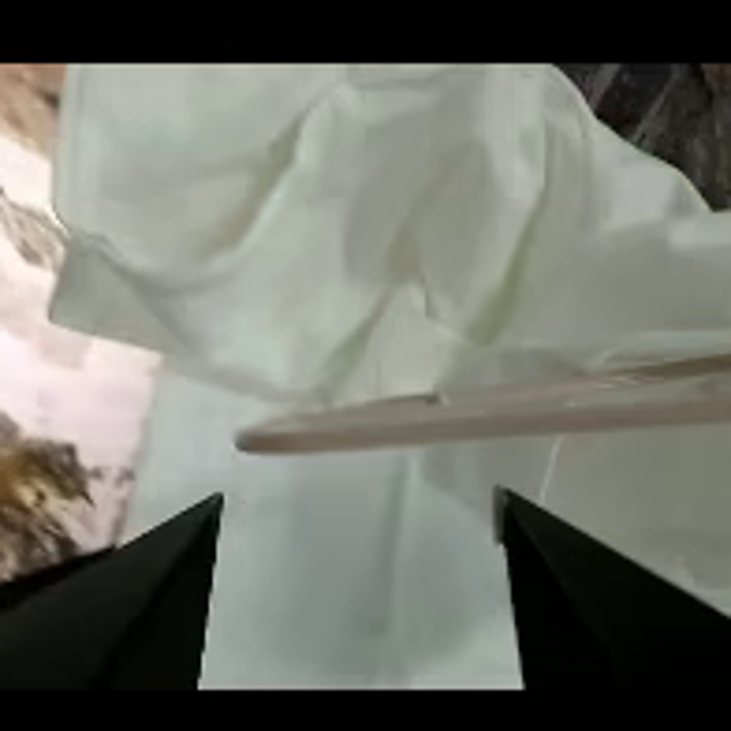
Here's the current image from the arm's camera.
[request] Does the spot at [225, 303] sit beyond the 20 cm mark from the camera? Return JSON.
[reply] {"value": true}
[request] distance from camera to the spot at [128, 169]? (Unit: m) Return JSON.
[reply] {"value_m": 0.312}
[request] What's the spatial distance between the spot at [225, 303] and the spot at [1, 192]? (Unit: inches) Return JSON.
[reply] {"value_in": 3.4}
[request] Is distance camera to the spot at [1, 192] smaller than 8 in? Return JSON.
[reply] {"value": false}
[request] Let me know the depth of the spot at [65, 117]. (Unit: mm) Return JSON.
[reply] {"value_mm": 299}
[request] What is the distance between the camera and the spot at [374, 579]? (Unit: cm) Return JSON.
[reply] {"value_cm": 40.2}
